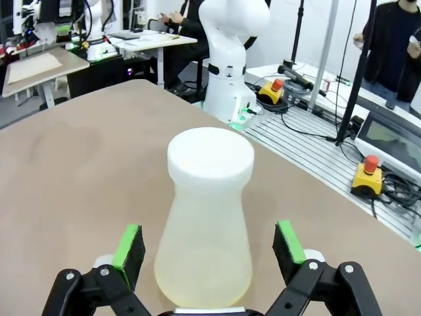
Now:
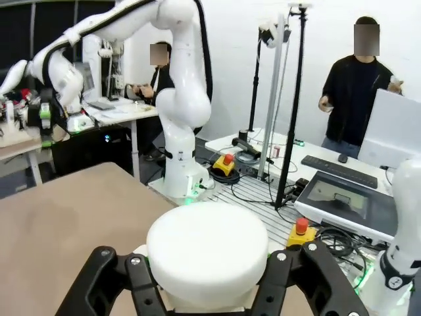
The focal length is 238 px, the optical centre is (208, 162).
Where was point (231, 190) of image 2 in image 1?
[282, 120]
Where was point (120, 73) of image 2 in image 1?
[143, 9]
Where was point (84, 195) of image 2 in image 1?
[109, 112]
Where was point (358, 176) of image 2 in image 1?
[408, 125]
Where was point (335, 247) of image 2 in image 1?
[397, 194]
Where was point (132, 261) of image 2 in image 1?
on the gripper
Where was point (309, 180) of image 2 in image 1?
[364, 119]
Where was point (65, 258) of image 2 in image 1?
[80, 192]
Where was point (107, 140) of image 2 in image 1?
[129, 73]
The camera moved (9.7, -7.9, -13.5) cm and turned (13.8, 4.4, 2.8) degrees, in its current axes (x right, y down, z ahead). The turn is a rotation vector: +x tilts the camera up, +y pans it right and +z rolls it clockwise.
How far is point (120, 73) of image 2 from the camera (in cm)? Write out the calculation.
Match in image 1: (143, 9)
Lens distortion: too large to triangulate
Depth by eye ≈ 454.6 cm
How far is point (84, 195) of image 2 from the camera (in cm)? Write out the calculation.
Match in image 1: (109, 112)
Lens distortion: too large to triangulate
Depth by eye ≈ 65.4 cm
